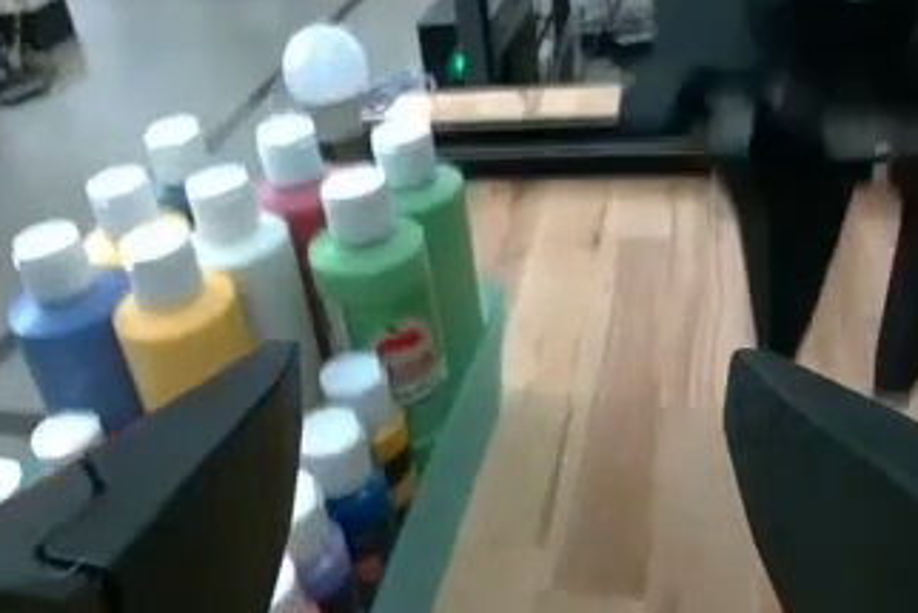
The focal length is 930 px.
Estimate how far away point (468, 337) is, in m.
0.426
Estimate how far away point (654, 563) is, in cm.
38.8
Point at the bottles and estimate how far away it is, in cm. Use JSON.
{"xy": [266, 295], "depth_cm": 39.4}
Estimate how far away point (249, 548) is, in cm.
8.6
